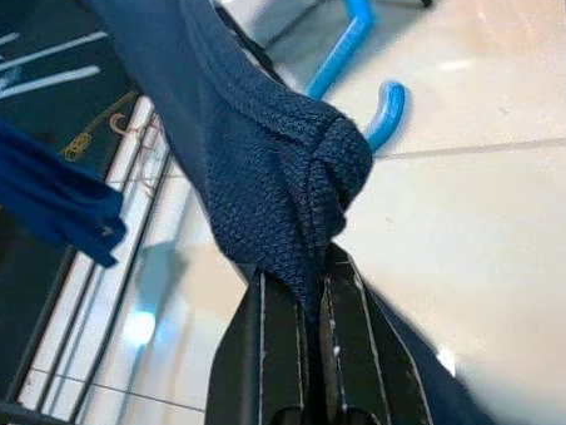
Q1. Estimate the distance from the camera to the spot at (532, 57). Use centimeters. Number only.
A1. 101.9

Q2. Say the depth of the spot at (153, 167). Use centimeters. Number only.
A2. 132.5

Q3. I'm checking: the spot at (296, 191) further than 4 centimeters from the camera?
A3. Yes.

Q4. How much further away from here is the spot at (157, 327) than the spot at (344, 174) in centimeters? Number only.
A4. 98.5

